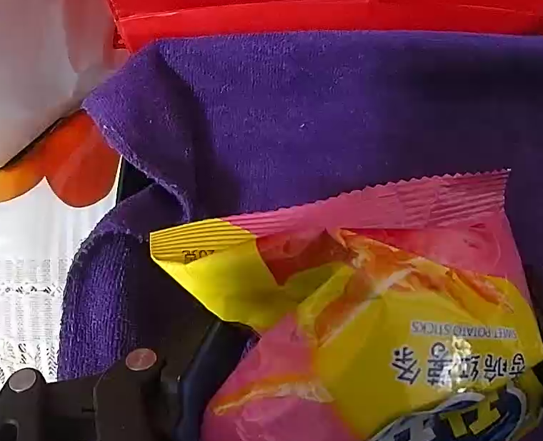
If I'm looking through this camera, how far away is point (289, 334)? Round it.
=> Roughly 9 cm.
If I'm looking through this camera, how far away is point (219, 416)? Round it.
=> Roughly 8 cm.
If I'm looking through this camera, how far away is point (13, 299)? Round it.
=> Roughly 17 cm.
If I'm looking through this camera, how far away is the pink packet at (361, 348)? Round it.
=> Roughly 8 cm.
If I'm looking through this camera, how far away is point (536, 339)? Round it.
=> Roughly 8 cm.
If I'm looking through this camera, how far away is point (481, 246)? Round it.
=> Roughly 10 cm.
